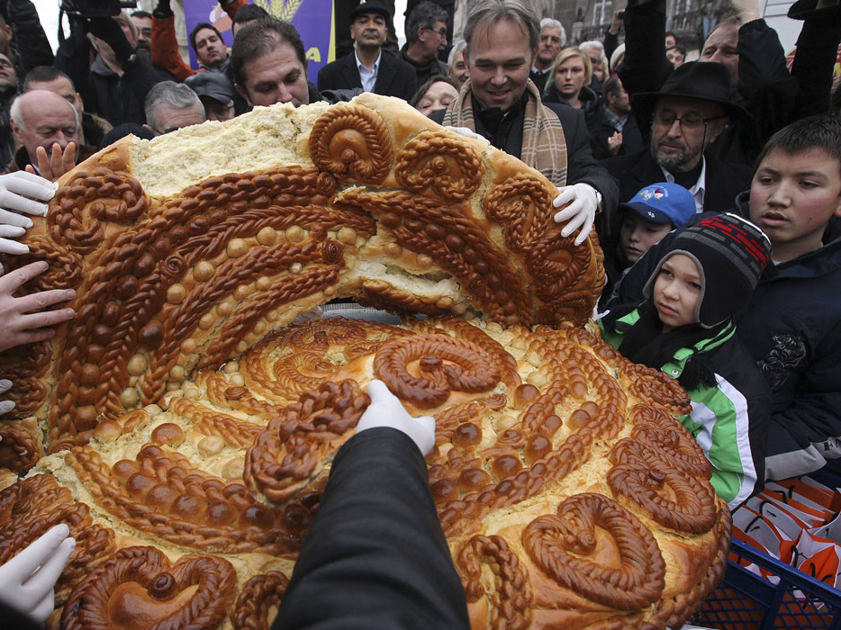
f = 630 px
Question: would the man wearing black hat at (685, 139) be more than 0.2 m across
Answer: yes

